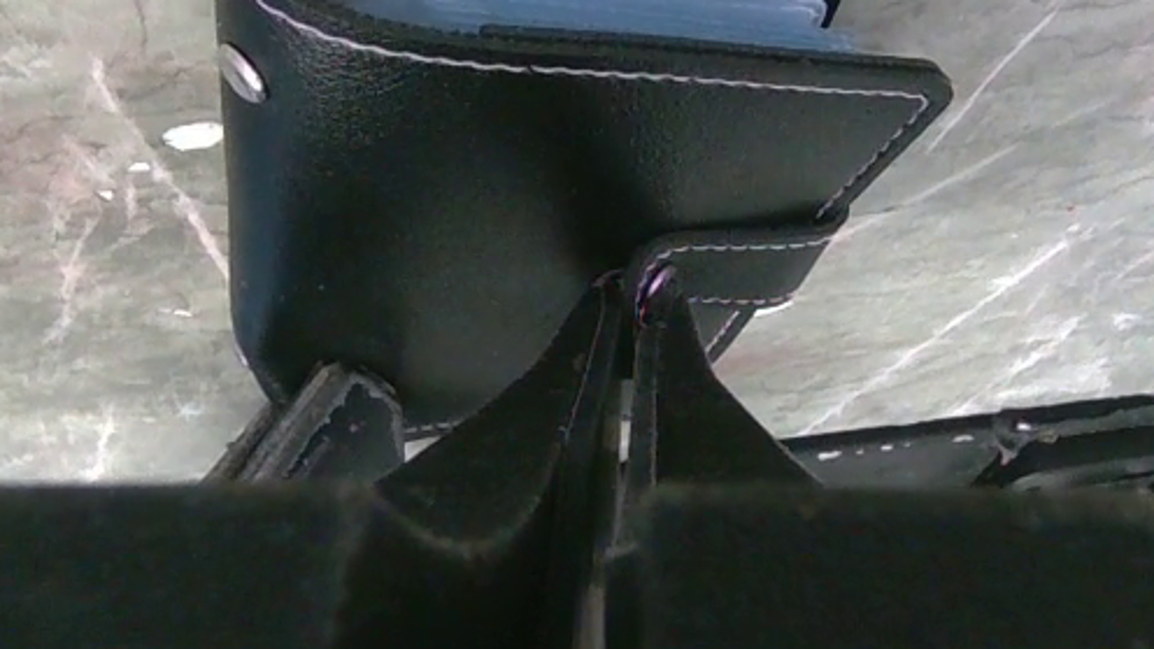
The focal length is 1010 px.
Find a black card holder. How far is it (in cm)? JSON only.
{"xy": [466, 170], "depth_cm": 10.9}
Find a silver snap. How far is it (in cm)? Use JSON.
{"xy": [233, 66], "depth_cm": 9.5}
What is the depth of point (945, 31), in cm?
13.3
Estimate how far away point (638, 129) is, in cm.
10.9
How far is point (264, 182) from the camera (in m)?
0.107
